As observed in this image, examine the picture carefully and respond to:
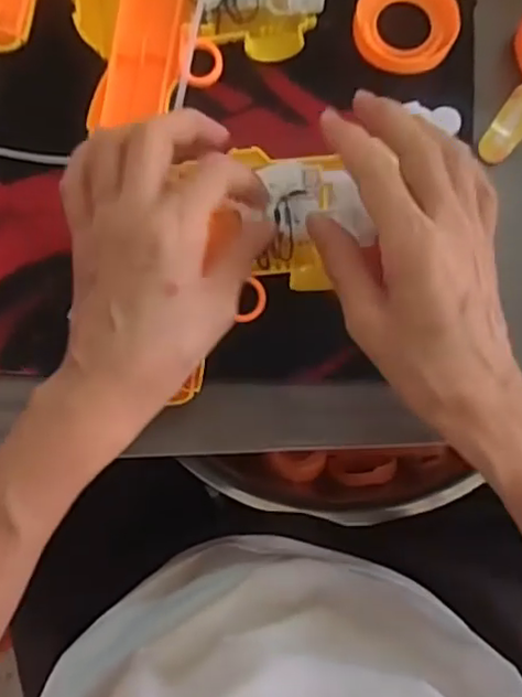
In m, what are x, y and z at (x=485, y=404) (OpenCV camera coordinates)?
(0.095, 0.024, 0.293)

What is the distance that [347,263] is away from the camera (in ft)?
1.032

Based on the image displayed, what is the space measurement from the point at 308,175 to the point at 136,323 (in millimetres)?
130

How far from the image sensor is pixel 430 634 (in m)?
0.395

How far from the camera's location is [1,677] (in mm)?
511

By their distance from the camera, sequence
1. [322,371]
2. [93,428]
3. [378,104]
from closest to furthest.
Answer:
[93,428] → [378,104] → [322,371]

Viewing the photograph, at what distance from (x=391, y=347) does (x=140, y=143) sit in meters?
0.140

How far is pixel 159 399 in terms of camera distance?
299mm

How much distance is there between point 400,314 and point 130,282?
0.116 meters

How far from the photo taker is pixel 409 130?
0.312 meters

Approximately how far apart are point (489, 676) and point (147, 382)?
26.3 centimetres

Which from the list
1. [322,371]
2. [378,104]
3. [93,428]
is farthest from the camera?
[322,371]

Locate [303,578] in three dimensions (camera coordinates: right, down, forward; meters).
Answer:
(0.025, 0.136, 0.402)

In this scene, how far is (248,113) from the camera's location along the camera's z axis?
394 mm

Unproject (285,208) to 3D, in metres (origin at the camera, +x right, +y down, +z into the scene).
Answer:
(0.012, -0.070, 0.349)

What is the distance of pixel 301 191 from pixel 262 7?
112 mm

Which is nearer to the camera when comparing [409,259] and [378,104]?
[409,259]

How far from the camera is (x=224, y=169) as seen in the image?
0.304 metres

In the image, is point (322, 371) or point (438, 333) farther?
point (322, 371)

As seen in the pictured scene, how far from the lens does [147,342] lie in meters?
0.287

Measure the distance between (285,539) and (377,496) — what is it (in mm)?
133

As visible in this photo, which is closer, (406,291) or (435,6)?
(406,291)

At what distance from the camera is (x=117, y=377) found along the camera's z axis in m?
0.288
